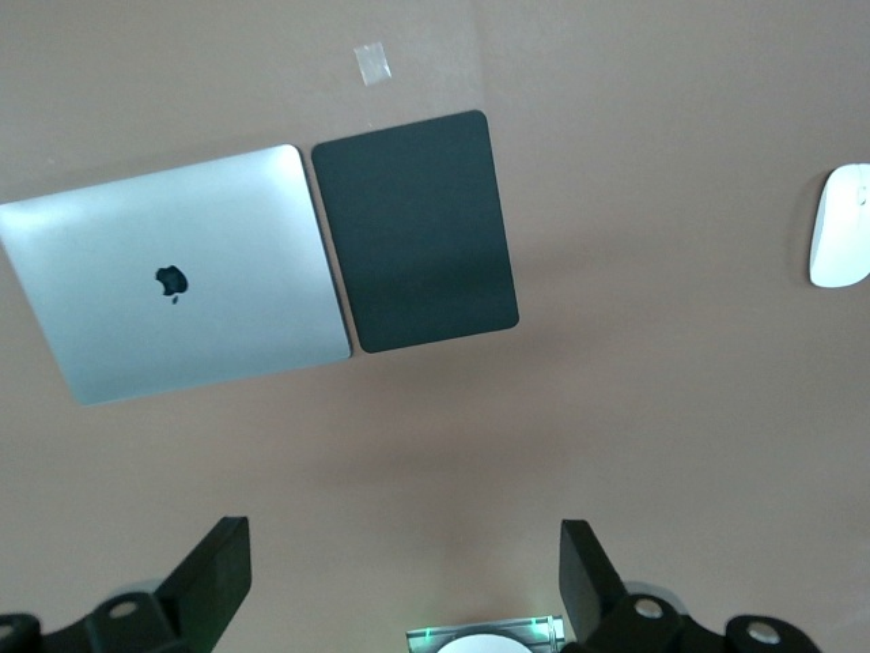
If the gripper moved right, as seen from its wrist camera, would that carry it toward the silver laptop?
No
If the wrist camera were remounted upside down, on which side of the silver laptop would the gripper show up in its photos, right or left?
Left
